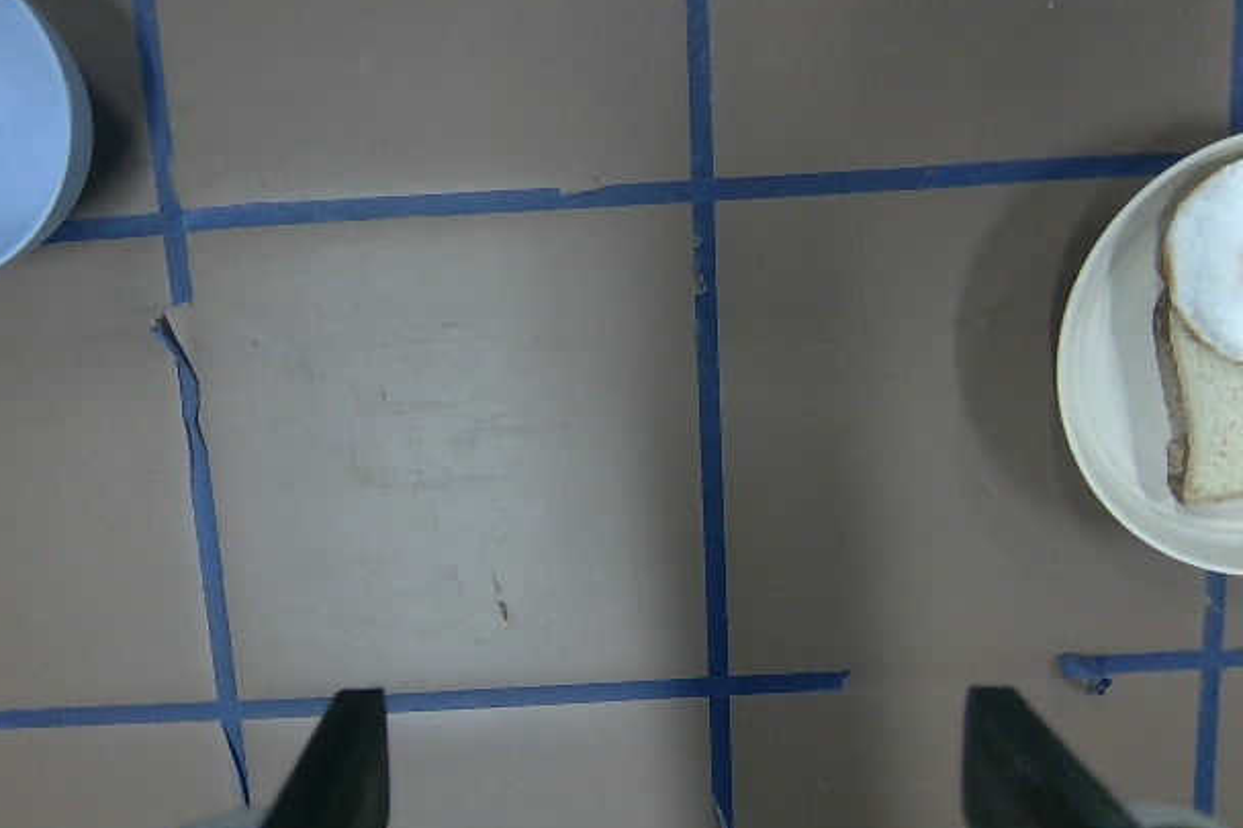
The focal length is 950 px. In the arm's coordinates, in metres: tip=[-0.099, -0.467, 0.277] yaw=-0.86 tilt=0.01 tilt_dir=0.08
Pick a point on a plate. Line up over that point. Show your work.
Plate: at (1109, 379)
Where the gripper would land: (623, 428)
Offset right in the image: about 0.222 m
Offset up in the image: about 0.019 m
Image right, in the arm's axes = (cos(yaw), sin(yaw)) = (cos(-0.86), sin(-0.86)) = (0.652, -0.758)
Image up, in the arm's axes = (-sin(yaw), cos(yaw)) = (0.758, 0.652)
Move = offset right * image right + offset up * image up = 0.222 * (0.652, -0.758) + 0.019 * (0.758, 0.652) = (0.159, -0.156) m
New position = tip + move = (-0.099, -0.467) + (0.159, -0.156) = (0.060, -0.623) m
Distance to move = sqrt(0.159^2 + (-0.156)^2) = 0.223 m
Lined up before the move (within 0.02 m)? 0.223 >= 0.02, so no
